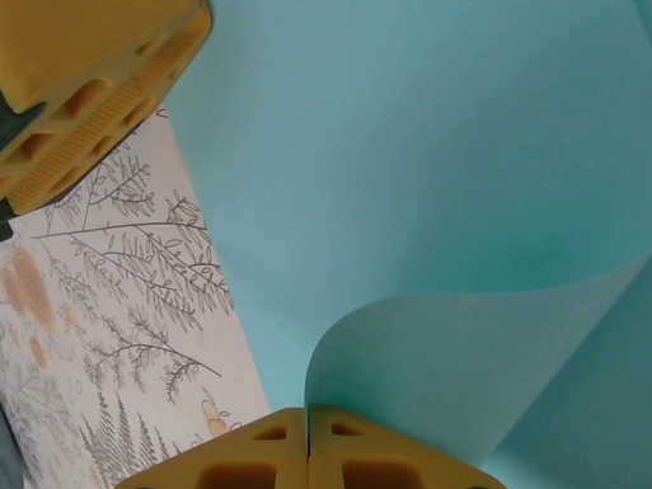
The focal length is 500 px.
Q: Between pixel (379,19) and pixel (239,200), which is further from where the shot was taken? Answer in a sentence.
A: Of pixel (239,200) and pixel (379,19), the more distant from the viewpoint is pixel (239,200).
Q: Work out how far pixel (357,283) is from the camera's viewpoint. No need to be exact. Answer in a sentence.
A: Pixel (357,283) lies at roughly 0.10 m from the camera.
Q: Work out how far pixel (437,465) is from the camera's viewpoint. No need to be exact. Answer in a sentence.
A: The range from the camera to pixel (437,465) is 0.07 m.
